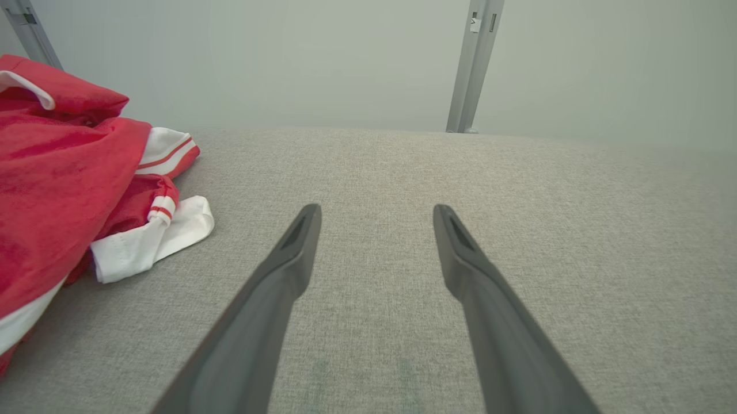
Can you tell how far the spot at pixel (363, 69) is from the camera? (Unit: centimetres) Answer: roughly 59.2 cm
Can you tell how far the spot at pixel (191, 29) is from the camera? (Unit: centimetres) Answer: roughly 54.5 cm
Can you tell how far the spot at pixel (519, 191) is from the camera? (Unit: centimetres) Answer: roughly 27.6 cm
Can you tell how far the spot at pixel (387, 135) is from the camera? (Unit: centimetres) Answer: roughly 37.5 cm
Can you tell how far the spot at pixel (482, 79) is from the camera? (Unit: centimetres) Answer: roughly 59.8 cm
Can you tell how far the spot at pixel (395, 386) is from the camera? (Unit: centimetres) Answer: roughly 14.7 cm
